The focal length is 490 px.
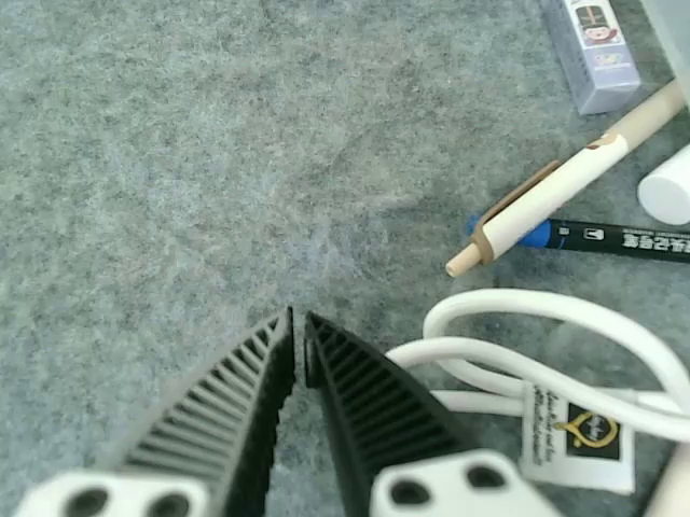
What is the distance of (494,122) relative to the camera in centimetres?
18.8

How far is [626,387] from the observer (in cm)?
15.3

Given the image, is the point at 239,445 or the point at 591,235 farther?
the point at 591,235

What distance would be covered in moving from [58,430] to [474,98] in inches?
7.59

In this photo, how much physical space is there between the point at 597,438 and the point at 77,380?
16.8 centimetres

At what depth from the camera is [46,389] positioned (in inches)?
6.62

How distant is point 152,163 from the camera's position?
0.629ft

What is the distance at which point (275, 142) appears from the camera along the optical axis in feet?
0.626

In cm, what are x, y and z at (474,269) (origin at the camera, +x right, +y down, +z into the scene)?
(4.6, 0.2, 17.0)

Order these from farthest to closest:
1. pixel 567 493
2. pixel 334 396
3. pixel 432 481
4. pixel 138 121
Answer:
pixel 138 121 → pixel 567 493 → pixel 334 396 → pixel 432 481

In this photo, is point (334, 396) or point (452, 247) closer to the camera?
point (334, 396)

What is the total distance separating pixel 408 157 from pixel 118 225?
113 millimetres

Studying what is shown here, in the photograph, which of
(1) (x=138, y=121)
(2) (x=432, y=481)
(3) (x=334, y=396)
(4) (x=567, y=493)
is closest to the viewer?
(2) (x=432, y=481)

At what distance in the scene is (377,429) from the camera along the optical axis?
0.304 ft

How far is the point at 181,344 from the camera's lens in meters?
0.170

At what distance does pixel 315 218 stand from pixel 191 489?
11.9 centimetres

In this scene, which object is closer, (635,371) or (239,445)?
(239,445)

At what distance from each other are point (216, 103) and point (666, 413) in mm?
186

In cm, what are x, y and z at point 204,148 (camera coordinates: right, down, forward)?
(-5.5, -4.5, 19.2)

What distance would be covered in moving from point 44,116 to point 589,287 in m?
0.222

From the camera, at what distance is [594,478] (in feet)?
0.461

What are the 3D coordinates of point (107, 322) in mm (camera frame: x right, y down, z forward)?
(-84, 21, 174)

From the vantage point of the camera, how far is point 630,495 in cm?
14.6
